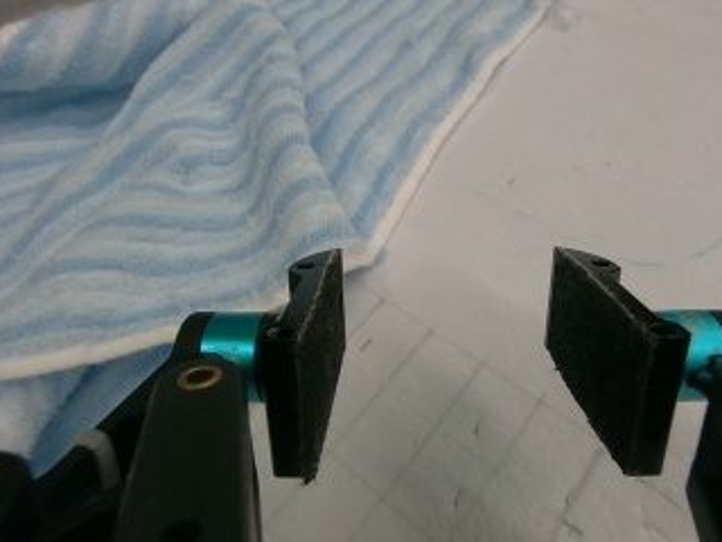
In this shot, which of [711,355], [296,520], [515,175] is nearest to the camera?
[711,355]

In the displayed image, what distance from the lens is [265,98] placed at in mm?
223

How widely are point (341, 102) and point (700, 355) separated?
7.65 inches

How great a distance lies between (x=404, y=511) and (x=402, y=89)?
18.3 cm

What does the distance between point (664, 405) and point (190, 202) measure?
7.09 inches

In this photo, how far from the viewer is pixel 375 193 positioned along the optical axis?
194 mm

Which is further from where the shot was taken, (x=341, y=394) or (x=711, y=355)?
(x=341, y=394)

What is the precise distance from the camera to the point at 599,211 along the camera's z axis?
0.175 metres

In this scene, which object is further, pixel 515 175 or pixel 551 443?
pixel 515 175

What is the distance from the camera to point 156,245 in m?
0.190

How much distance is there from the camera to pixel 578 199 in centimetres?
18.0

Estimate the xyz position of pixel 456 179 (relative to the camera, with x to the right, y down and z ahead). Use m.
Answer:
(0.038, -0.036, 0.193)

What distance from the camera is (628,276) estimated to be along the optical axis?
158mm

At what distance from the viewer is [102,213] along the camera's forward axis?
201 mm

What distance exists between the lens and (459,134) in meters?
0.209

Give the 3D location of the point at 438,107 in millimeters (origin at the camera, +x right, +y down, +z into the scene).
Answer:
(36, -74, 221)

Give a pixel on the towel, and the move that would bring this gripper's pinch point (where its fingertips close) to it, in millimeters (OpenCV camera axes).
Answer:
(145, 170), offset (-109, -49, 105)

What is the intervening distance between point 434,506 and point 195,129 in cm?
18.7
